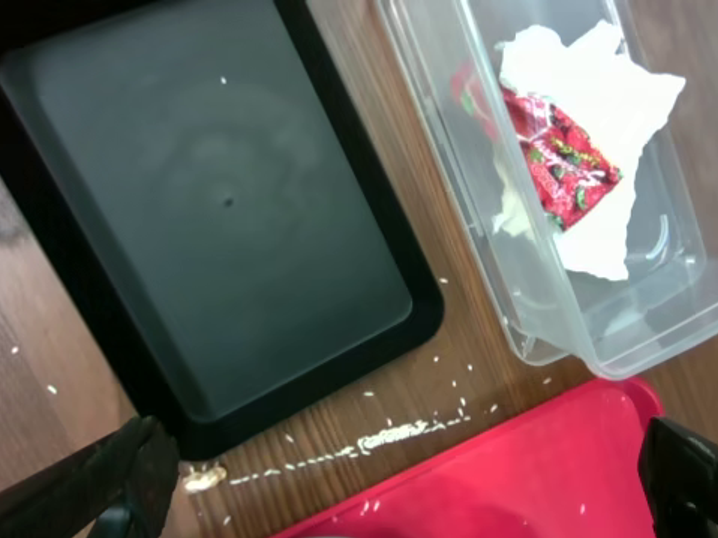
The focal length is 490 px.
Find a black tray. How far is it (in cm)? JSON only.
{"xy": [159, 111], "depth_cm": 29.8}
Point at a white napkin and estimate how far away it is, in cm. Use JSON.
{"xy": [615, 98], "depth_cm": 33.8}
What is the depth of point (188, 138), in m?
0.303
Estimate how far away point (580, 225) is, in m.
0.356
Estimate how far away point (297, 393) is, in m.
0.325
